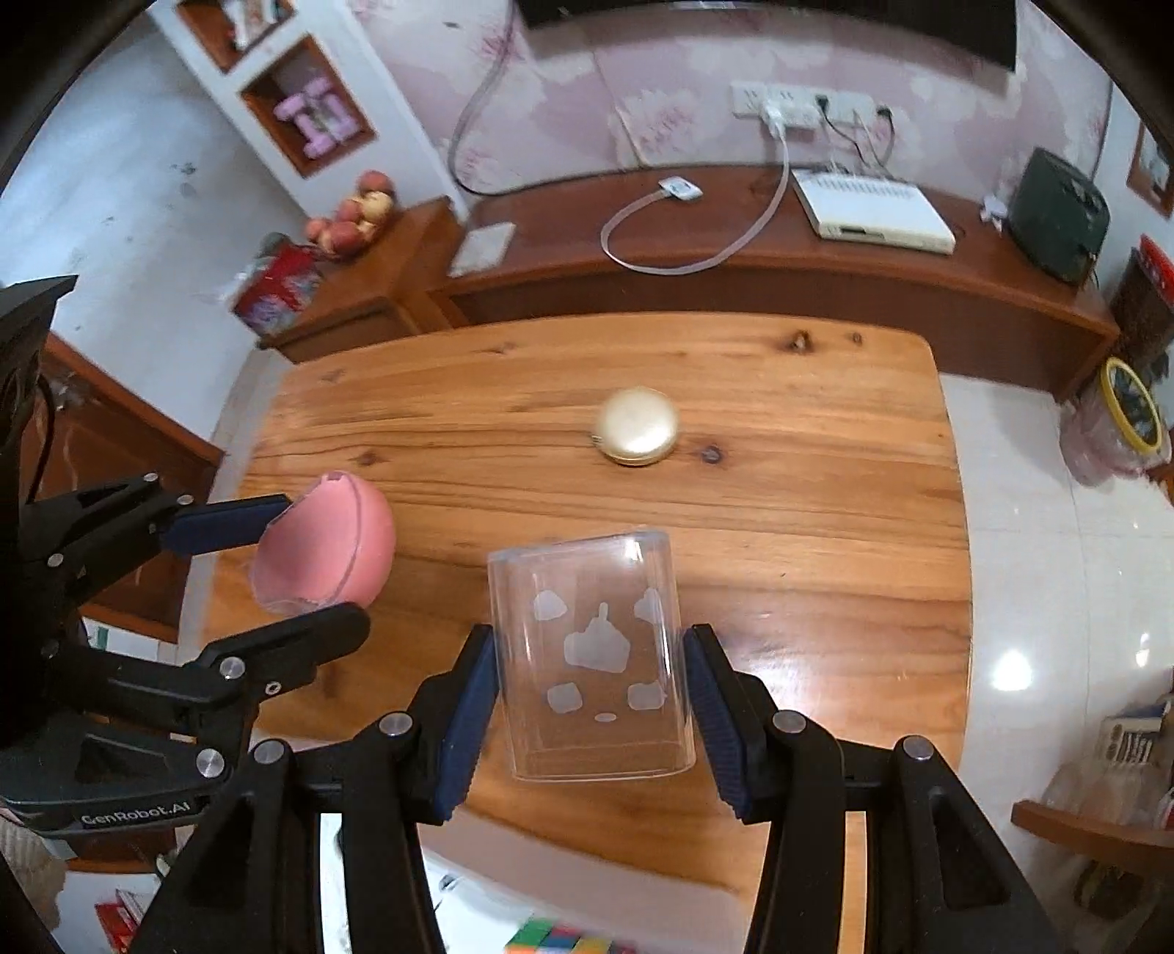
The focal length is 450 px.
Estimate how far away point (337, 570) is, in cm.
11.1
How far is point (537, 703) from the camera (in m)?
0.110
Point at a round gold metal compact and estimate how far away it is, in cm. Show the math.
Position in the image: (637, 422)
Edges: (598, 414), (676, 439)
Apparent size = sqrt((676 - 598)**2 + (439 - 414)**2) = 82 px
Physical size ~ 5.0 cm
Depth = focal length * physical size / apparent size = 450 * 5.0 / 82 = 27.4 cm
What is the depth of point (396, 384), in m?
0.356
